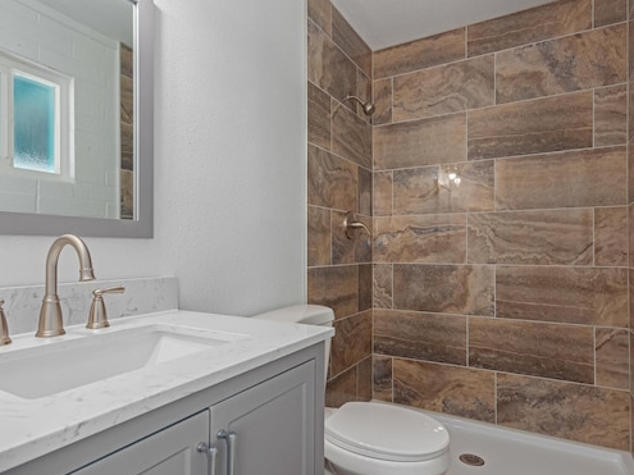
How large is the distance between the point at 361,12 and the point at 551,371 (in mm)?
2131

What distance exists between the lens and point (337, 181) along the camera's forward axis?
2.14 metres

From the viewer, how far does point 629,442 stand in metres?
1.89

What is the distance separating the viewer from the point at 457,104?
2317mm

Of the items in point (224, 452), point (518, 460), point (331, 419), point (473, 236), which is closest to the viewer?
point (224, 452)

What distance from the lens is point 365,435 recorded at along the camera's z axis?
137 centimetres

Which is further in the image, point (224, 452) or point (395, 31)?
point (395, 31)

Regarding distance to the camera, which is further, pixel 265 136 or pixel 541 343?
pixel 541 343

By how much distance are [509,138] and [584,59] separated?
49 centimetres

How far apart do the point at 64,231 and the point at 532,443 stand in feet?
7.39

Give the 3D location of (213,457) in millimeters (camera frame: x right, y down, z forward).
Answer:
(-160, 338, 607)

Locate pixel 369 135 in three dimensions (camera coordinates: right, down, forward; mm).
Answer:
(326, -640, 2527)

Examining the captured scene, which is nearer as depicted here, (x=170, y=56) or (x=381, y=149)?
(x=170, y=56)

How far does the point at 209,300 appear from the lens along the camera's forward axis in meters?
1.35

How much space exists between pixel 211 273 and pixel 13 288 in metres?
0.60

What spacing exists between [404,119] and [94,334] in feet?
6.97

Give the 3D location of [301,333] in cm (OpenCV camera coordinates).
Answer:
(-3, 21, 88)

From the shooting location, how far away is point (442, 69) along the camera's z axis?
7.79 ft

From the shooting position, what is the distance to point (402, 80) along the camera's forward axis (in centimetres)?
249

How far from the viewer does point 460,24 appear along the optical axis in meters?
2.31

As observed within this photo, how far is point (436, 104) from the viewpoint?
2.38 meters

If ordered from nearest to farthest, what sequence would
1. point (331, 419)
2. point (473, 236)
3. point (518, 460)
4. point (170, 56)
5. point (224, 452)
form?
1. point (224, 452)
2. point (170, 56)
3. point (331, 419)
4. point (518, 460)
5. point (473, 236)

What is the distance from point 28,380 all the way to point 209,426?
40cm
